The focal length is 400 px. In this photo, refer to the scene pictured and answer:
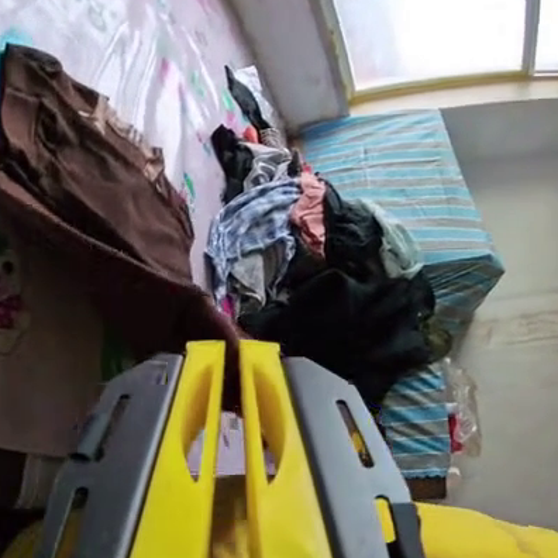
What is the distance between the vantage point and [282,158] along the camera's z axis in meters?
1.47

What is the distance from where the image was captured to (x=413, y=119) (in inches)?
102.77

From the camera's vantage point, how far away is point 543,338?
7.778 feet

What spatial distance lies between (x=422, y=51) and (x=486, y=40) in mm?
495

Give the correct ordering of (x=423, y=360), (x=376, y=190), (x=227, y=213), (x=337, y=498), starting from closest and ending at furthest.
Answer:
1. (x=337, y=498)
2. (x=227, y=213)
3. (x=423, y=360)
4. (x=376, y=190)

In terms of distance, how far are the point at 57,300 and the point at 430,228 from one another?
6.675 feet

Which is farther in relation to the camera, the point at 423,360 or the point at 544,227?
the point at 544,227

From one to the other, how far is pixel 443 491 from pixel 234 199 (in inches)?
63.17

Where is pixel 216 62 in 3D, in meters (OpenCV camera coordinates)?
(-0.224, -0.886, 1.497)

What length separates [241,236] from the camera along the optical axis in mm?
1170

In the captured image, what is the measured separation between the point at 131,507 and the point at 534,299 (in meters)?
3.06

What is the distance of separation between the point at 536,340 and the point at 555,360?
18.9cm

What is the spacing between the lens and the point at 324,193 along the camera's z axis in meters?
1.47

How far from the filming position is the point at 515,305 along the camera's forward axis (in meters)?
2.54

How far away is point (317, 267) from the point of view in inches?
54.25

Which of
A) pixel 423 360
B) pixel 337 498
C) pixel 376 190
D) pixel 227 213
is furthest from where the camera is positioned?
pixel 376 190

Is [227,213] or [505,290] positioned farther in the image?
[505,290]

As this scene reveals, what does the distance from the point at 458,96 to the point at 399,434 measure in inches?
95.44

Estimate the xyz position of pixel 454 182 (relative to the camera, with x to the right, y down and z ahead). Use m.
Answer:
(1.049, -0.595, 2.269)

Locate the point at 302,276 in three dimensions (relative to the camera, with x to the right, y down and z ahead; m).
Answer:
(0.079, -0.009, 1.352)

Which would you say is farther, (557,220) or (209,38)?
(557,220)

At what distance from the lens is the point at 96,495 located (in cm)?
6.4

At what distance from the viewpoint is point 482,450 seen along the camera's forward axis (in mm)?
2175
